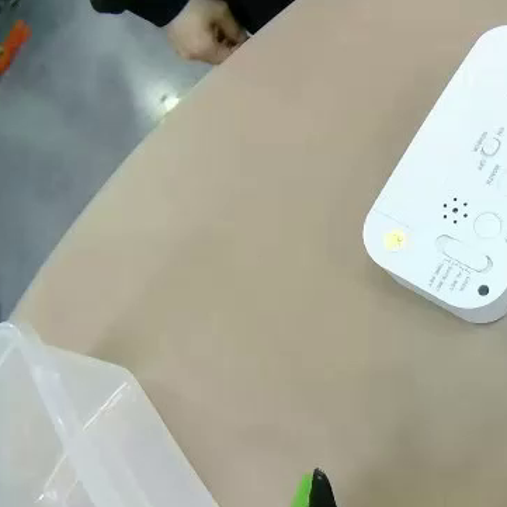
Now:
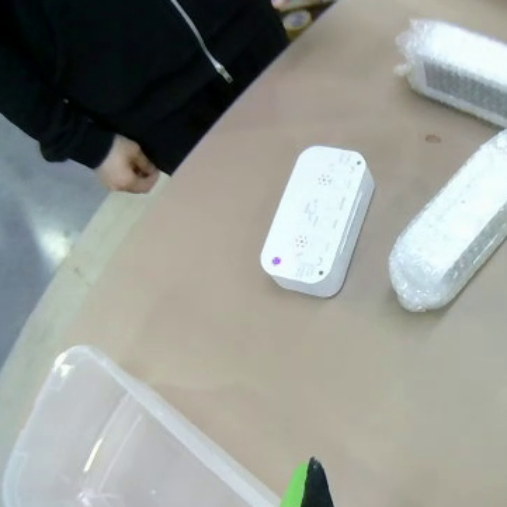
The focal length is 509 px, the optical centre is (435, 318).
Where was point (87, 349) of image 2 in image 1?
[20, 331]
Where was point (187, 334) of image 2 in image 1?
[216, 315]
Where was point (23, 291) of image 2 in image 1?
[106, 153]
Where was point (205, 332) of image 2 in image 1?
[246, 319]
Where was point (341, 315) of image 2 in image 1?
[498, 362]
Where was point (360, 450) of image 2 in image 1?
out of view
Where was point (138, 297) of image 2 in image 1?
[156, 228]
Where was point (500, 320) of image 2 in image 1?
out of view
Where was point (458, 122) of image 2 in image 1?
out of view
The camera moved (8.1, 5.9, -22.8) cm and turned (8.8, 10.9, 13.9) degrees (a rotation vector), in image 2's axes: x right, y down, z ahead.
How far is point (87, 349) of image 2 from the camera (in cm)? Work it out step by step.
Same point in image 1: (20, 331)
Lens distortion: too large to triangulate
Depth by eye ≈ 37.1 cm
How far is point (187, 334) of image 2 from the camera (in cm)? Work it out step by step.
Same point in image 1: (216, 315)
Lens distortion: too large to triangulate
Depth by eye ≈ 47.6 cm
